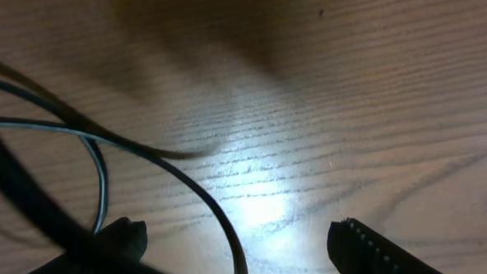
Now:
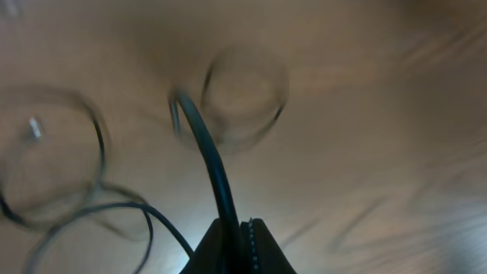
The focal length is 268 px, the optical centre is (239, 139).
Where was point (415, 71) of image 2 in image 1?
out of view
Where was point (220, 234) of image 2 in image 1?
on the gripper
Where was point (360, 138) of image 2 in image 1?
out of view
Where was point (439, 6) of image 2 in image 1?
out of view
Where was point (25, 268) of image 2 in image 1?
out of view
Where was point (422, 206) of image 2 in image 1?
out of view
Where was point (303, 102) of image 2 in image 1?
out of view
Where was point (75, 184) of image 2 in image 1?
out of view
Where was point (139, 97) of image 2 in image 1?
out of view
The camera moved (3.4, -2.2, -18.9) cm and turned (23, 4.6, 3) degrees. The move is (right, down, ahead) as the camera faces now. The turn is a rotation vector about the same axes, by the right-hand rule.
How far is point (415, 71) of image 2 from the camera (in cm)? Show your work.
Match in image 1: out of view, so can't triangulate
Depth by eye: about 39.3 cm
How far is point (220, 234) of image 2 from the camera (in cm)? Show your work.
Match in image 1: it moves with the camera, so can't triangulate
Depth by eye: about 7.9 cm
